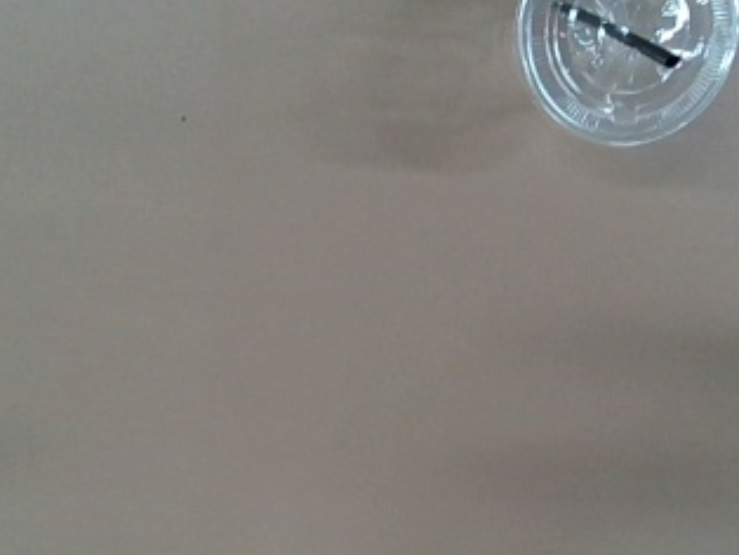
The range from the camera to the point at (85, 492) is 60 centimetres.
The camera sees the point at (90, 255) at a depth of 56 centimetres.
The point at (514, 154) is at a depth of 55 centimetres.
The z-distance from the camera to the point at (290, 245) is 56 centimetres.
The distance from the camera to the point at (518, 377) comes out to 58 centimetres.
The scene depth at the point at (95, 335) is 58 centimetres.
The distance from the camera to the point at (544, 473) comes out to 60 centimetres.
